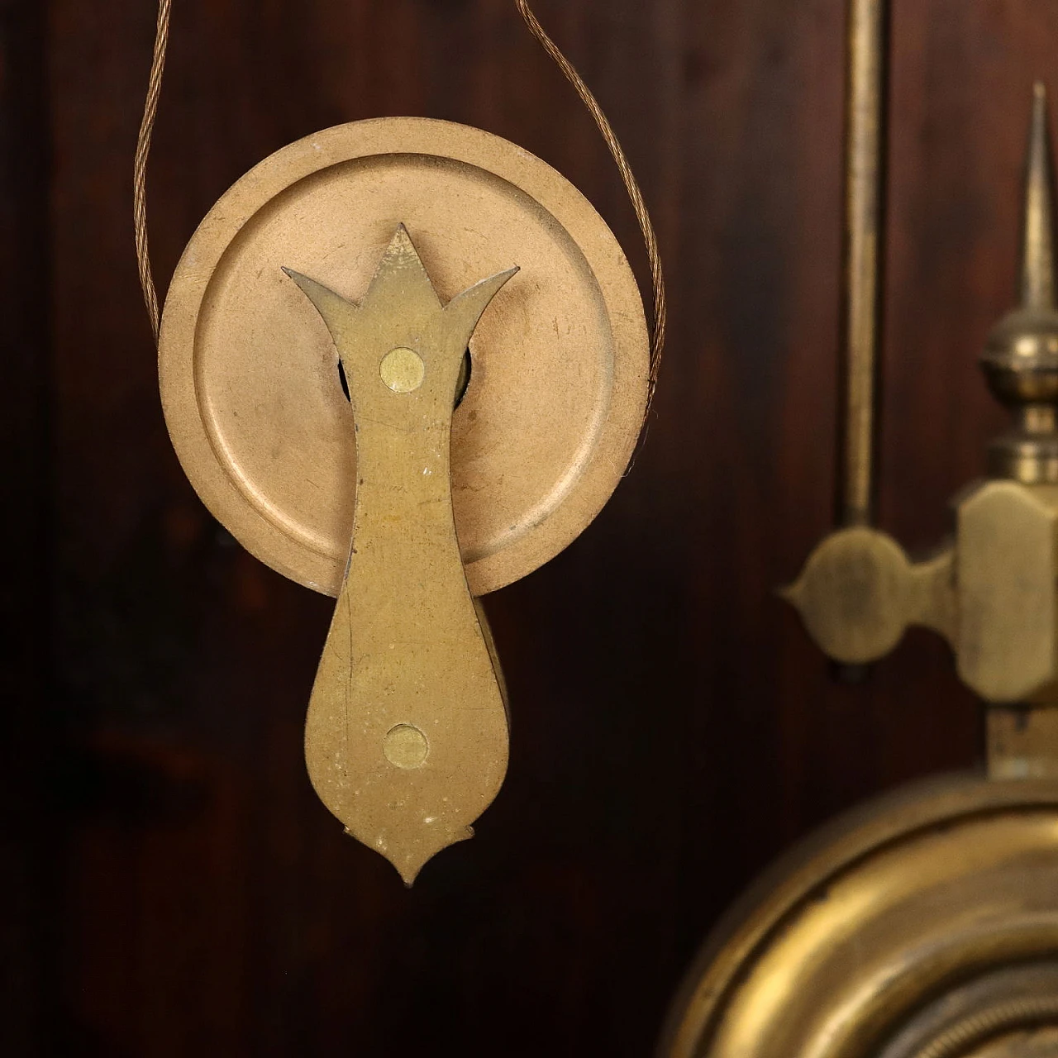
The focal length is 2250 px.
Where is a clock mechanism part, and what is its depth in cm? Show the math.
Position in the image: (403, 426)
Edge pixels: (397, 121), (410, 883)
Size in pixels = √((410 − 397)² + (883 − 121)²) = 762 px
Actual size ≈ 8.5 cm
Distance = focal length × actual size / size in pixels = 2250 × 8.5 / 762 = 25.1 cm
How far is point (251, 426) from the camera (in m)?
0.252
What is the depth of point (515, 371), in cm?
25.4
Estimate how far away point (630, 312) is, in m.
0.248
